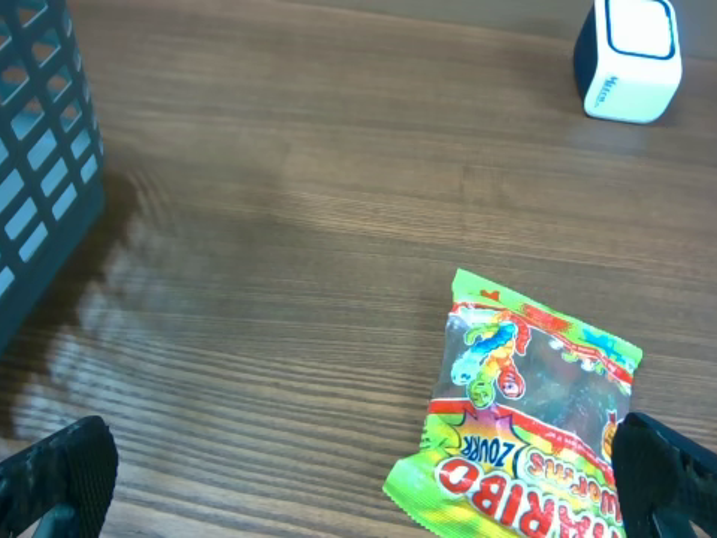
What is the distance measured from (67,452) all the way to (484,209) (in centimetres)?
38.7

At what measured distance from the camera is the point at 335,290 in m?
0.359

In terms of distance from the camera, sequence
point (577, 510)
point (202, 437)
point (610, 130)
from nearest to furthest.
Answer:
point (577, 510)
point (202, 437)
point (610, 130)

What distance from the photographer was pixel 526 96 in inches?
21.01

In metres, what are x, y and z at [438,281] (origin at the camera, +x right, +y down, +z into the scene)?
(0.062, 0.010, 0.373)

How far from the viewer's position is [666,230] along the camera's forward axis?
0.426 metres

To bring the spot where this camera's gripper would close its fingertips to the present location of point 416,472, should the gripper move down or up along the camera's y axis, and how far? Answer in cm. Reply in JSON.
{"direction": "down", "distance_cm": 7.9}

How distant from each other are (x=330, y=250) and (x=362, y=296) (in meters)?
0.049

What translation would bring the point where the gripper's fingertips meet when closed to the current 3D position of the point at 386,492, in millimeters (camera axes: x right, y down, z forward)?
(15, 95, 183)

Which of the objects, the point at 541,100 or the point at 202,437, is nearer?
the point at 202,437

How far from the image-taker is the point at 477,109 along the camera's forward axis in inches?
20.12

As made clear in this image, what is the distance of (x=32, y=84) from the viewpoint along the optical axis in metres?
0.264

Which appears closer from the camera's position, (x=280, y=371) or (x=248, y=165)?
(x=280, y=371)

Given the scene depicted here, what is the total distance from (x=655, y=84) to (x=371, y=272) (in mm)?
365

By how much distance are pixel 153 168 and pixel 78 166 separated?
0.312 feet

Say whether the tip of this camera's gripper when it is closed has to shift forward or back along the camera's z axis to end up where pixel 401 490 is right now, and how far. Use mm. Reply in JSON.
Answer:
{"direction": "forward", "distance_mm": 174}

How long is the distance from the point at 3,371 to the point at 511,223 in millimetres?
385

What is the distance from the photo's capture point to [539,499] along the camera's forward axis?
251 millimetres

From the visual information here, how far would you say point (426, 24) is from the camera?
0.612 meters

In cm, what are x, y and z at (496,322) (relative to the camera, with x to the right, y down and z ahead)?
(9.1, 3.5, 31.6)

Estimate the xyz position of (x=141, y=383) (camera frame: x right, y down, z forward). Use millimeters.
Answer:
(-137, 72, 306)

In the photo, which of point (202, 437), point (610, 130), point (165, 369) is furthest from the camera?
point (610, 130)

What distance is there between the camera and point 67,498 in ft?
0.261

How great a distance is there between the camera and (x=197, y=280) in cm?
35.5

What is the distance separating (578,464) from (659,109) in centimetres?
41.5

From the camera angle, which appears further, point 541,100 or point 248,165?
point 541,100

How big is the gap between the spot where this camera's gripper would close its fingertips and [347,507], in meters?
0.204
